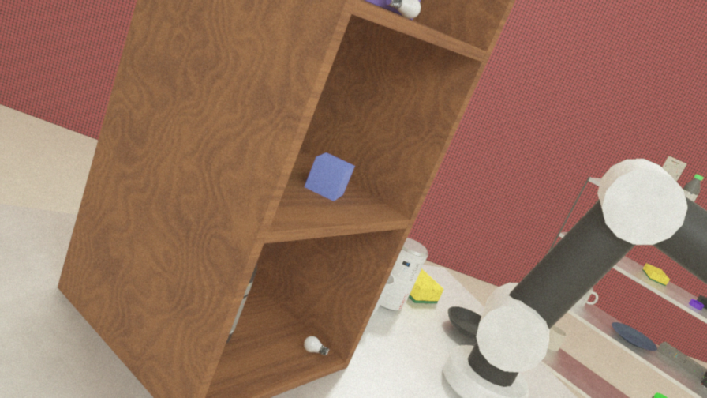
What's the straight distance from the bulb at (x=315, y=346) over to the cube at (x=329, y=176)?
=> About 256 millimetres.
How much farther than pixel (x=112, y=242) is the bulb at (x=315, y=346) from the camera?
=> About 131 millimetres.
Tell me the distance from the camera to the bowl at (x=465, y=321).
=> About 1210 millimetres.
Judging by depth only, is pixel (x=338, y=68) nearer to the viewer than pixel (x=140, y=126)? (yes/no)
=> No.
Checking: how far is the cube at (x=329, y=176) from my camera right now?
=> About 776 millimetres.
